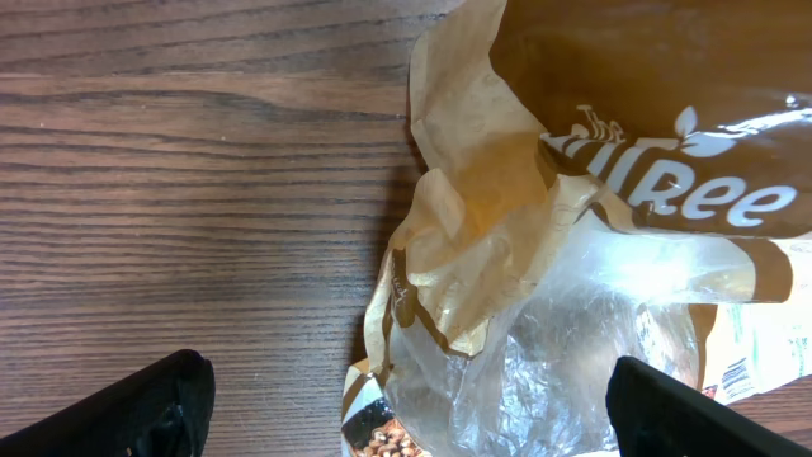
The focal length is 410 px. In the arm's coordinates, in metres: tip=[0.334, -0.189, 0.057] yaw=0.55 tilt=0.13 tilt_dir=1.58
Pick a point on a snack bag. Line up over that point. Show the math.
Snack bag: pixel (548, 221)
Going straight down, the gripper lands at: (397, 311)
Error right in the picture ≈ 0.031 m
Error up in the picture ≈ 0.036 m
Picture right, in the arm's axes = (cos(yaw), sin(yaw)) = (cos(0.55), sin(0.55)) = (0.853, 0.523)
Picture up, in the arm's axes = (-sin(yaw), cos(yaw)) = (-0.523, 0.853)
Move = error right × picture right + error up × picture up = 0.031 × (0.853, 0.523) + 0.036 × (-0.523, 0.853) = (0.008, 0.047) m
New position = tip + move = (0.334, -0.189) + (0.008, 0.047) = (0.342, -0.142) m
Distance to move = √(0.008² + 0.047²) = 0.048 m
Lined up already (within 0.02 m)? 0.048 ≥ 0.02, so no
